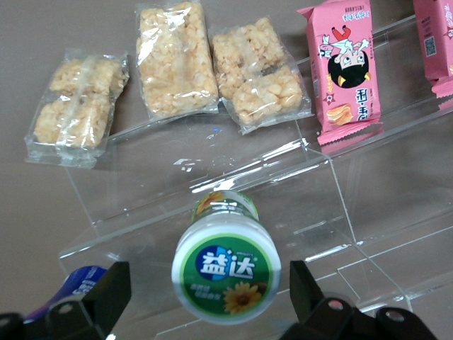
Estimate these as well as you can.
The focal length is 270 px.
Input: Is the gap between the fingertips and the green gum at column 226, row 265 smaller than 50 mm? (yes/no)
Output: Yes.
